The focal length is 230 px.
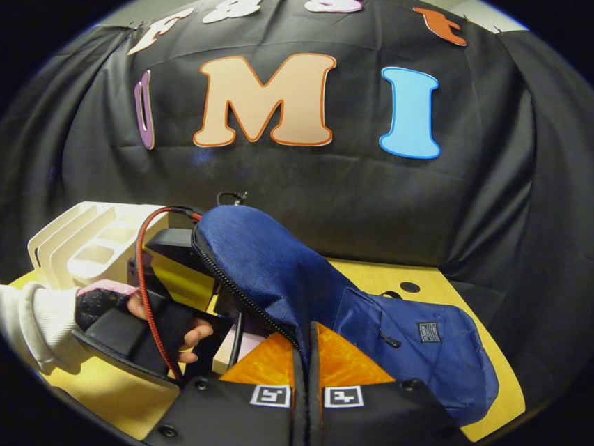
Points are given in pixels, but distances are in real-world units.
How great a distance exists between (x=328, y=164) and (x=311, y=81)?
0.259 metres

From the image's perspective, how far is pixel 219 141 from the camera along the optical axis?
0.554 meters

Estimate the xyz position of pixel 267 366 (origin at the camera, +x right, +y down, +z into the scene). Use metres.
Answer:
(-0.015, 0.075, 0.083)

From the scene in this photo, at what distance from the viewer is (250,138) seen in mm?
542

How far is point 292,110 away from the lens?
0.501 m

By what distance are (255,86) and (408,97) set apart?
0.403 meters

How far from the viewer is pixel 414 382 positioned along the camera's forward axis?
5.7cm

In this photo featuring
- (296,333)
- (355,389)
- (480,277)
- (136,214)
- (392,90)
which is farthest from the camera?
(480,277)

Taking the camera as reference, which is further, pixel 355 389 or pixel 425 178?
pixel 425 178

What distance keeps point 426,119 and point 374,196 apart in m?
0.289

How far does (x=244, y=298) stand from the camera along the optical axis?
110 millimetres

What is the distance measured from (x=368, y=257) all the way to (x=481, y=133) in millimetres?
563

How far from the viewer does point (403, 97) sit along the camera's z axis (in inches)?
17.69

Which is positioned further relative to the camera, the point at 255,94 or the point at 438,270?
the point at 438,270

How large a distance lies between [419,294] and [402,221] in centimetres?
22.6

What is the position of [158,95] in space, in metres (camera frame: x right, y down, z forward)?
(-0.453, -0.469, 0.500)

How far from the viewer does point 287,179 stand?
1.870 feet

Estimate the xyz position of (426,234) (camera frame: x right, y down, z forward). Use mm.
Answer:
(364, 34, 554)

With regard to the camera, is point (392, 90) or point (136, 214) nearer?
point (136, 214)

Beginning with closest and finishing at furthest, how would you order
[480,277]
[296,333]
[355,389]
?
[355,389], [296,333], [480,277]

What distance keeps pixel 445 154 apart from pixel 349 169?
0.912 feet

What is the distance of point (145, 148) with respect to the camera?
23.04 inches

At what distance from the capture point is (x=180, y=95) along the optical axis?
50.2 centimetres
